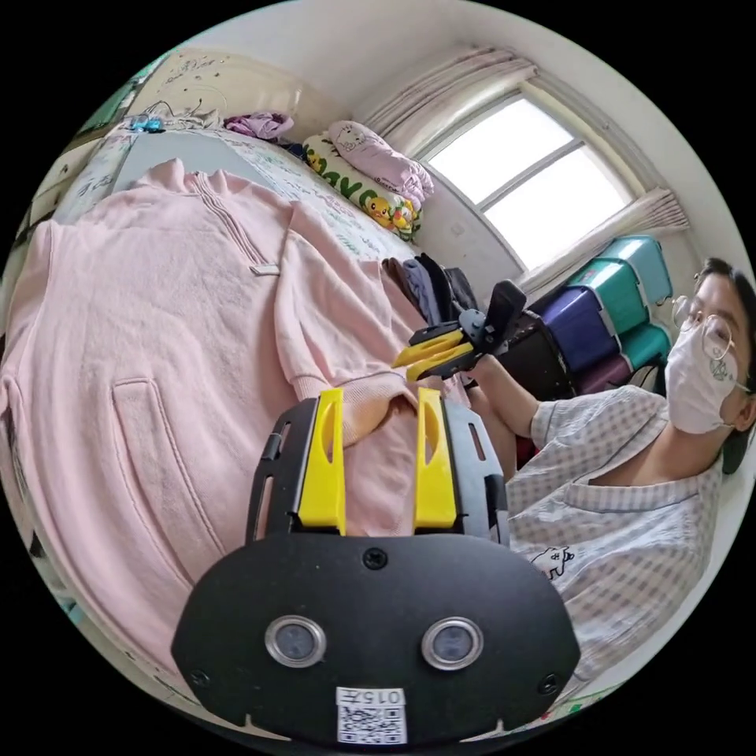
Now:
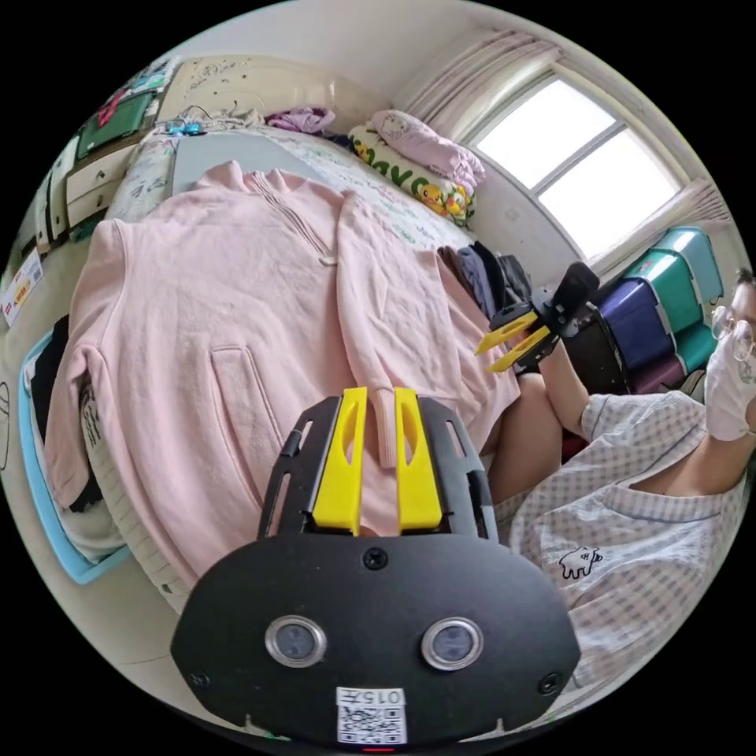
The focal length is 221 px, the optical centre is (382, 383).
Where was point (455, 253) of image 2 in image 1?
[400, 265]
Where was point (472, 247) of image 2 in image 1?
[418, 259]
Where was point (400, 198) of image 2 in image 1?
[347, 209]
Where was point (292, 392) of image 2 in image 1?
[207, 436]
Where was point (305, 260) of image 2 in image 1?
[235, 268]
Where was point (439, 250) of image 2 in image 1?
[384, 262]
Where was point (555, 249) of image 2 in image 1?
[498, 263]
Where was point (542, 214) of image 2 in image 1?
[487, 229]
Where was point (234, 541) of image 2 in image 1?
[173, 620]
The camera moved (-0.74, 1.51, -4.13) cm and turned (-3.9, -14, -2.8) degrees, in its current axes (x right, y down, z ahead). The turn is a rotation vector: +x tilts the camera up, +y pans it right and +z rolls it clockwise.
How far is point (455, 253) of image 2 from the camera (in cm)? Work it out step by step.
Match in image 1: (400, 265)
Lens distortion: too large to triangulate
Estimated depth ≈ 54.8 cm
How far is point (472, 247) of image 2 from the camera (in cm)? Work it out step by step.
Match in image 1: (418, 259)
Lens distortion: too large to triangulate
Estimated depth ≈ 53.7 cm
